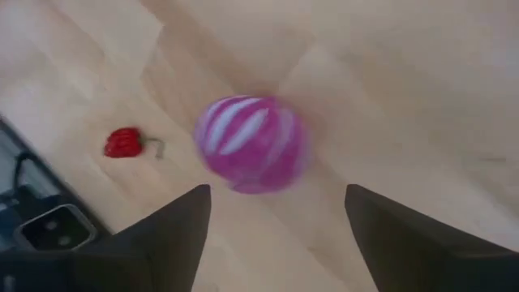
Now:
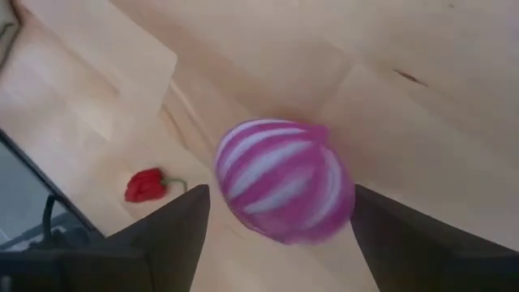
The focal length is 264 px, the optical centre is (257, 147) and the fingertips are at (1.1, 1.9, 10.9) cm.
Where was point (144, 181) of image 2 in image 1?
[123, 138]
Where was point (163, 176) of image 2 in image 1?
[141, 135]
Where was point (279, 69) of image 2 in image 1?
[250, 46]
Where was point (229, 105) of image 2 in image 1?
[206, 74]
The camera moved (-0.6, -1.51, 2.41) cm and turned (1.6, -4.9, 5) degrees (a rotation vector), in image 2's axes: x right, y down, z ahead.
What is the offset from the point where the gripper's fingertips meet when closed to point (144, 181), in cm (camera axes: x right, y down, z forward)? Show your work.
Match in image 1: (123, 138)
Lens distortion: small
Without the rotation = (123, 138) rotated by (-1.6, 4.9, -5) degrees = (150, 156)
Parallax in y = 156 - 181 = -25 px
Pixels from centre = 156 - 147 = 9 px
Depth = (focal length * move down - pixels from centre * move ahead) / parallax = (264 * (-1.51) - 9 * 2.41) / (-25) = (-398.64 - 21.69) / (-25) = -420.33 / (-25) = 16.8 cm
Right of the camera = (x - centre x) * depth / focal length = (144 - 257) * 16.8 / 264 = -7.2 cm
Down from the camera = (y - centre y) * depth / focal length = (181 - 147) * 16.8 / 264 = 2.2 cm
Offset = (right, down, depth) - fingertips = (-7.2, 2.2, 16.8) - (1.1, 1.9, 10.9) = (-8.3, 0.3, 5.9) cm
Between the fingers? no
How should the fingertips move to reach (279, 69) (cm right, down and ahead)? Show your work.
Match in image 1: (250, 46)
Lens distortion: small
Without the rotation = (250, 46) rotated by (-1.6, 4.9, -5) degrees = (264, 54)
Parallax in x = 264 - 279 = -15 px
Pixels from centre = 264 - 257 = 7 px
Depth = (focal length * move right - pixels from centre * move ahead) / parallax = (264 * (-0.6) - 7 * 2.41) / (-15) = (-158.4 - 16.87) / (-15) = -175.27 / (-15) = 11.7 cm
Right of the camera = (x - centre x) * depth / focal length = (279 - 257) * 11.7 / 264 = 1.0 cm
Down from the camera = (y - centre y) * depth / focal length = (69 - 147) * 11.7 / 264 = -3.5 cm
Offset = (right, down, depth) - fingertips = (1.0, -3.5, 11.7) - (1.1, 1.9, 10.9) = (-0.1, -5.4, 0.8) cm
Between the fingers? no
